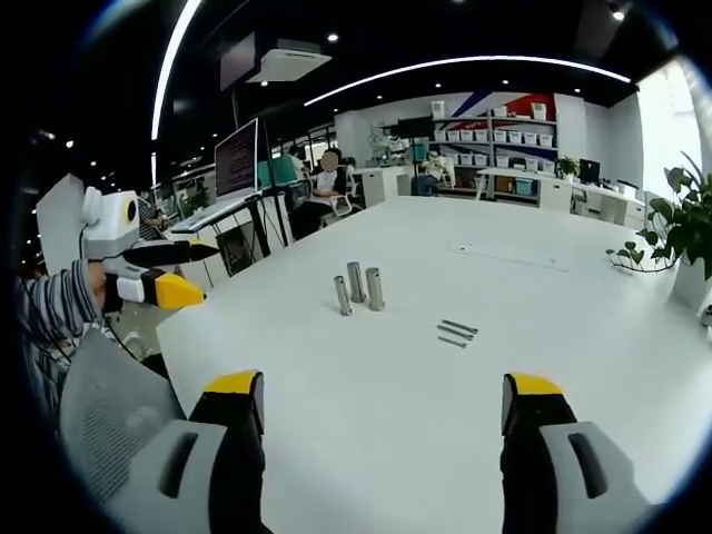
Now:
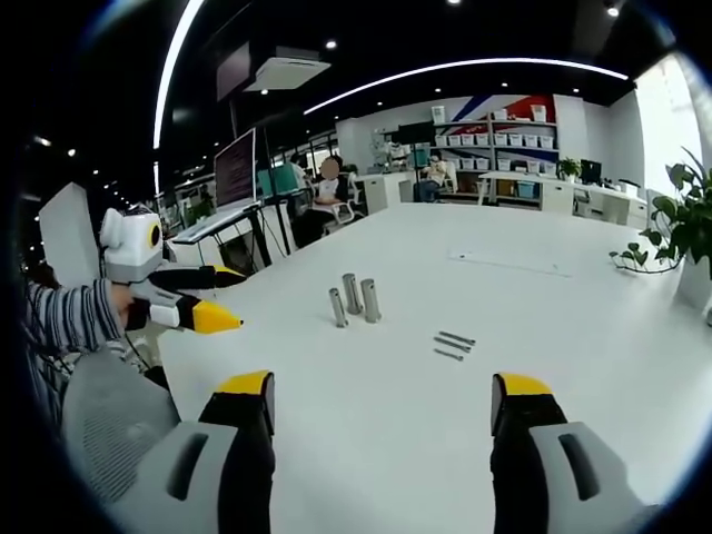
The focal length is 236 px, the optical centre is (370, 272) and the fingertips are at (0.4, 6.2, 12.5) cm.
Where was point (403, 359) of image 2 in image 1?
[407, 347]
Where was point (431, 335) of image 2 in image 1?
[434, 323]
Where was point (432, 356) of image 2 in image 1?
[435, 344]
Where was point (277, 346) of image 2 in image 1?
[279, 335]
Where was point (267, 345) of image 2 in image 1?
[269, 333]
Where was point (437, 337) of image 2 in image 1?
[440, 325]
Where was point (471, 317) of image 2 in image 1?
[472, 307]
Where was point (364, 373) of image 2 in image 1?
[369, 360]
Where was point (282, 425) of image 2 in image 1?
[272, 423]
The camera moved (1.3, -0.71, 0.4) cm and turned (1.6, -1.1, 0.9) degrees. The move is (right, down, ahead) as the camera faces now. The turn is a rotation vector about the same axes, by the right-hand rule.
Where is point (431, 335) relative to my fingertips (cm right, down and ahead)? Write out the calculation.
Same point in image 1: (434, 323)
Lens distortion: small
Corrected for the turn = (434, 323) rotated by (-1.6, 1.1, -0.9) degrees = (440, 329)
Shift in x = 440 - 431 = 9 px, too small to triangulate
Depth by eye ≈ 30.4 cm
Right of the camera ≈ 8.1 cm
Down from the camera ≈ 8.6 cm
From the fingertips = (right, down, depth) - fingertips = (8.1, 8.6, 30.4) - (0.4, 6.2, 12.5) = (7.7, 2.4, 17.9) cm
Between the fingers? no
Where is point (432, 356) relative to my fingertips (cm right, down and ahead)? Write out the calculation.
Same point in image 1: (435, 344)
Lens distortion: small
Corrected for the turn = (435, 344) rotated by (-1.6, 1.1, -0.9) degrees = (442, 351)
Shift in x = 442 - 432 = 10 px
Pixels from centre = 442 - 370 = 72 px
Depth = (focal length · move right - pixels from centre · move ahead) / shift = (236 · 1.3 - 72 · 0.4) / 10 = (306.8 - 28.8) / 10 = 278 / 10 = 27.8 cm
Right of the camera ≈ 7.7 cm
Down from the camera ≈ 10.7 cm
From the fingertips = (right, down, depth) - fingertips = (7.7, 10.7, 27.8) - (0.4, 6.2, 12.5) = (7.3, 4.5, 15.3) cm
Between the fingers? no
